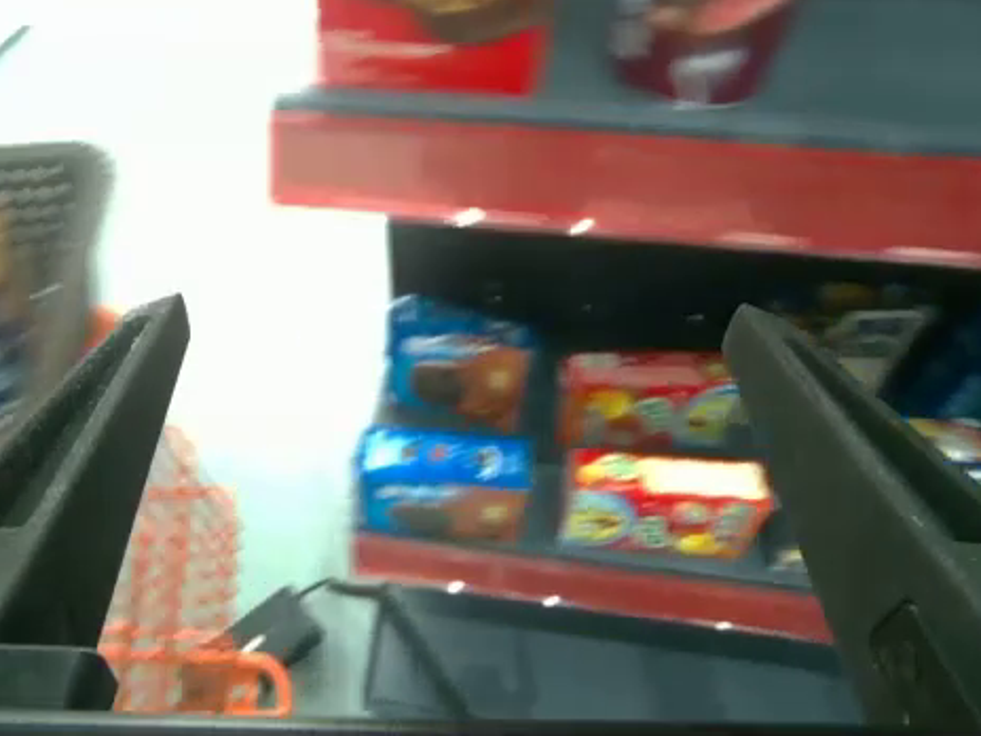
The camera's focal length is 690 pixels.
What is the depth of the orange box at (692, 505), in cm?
52.1
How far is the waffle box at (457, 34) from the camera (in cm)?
28.1
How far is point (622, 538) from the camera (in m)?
0.574
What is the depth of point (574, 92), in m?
0.292
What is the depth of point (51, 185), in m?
0.378
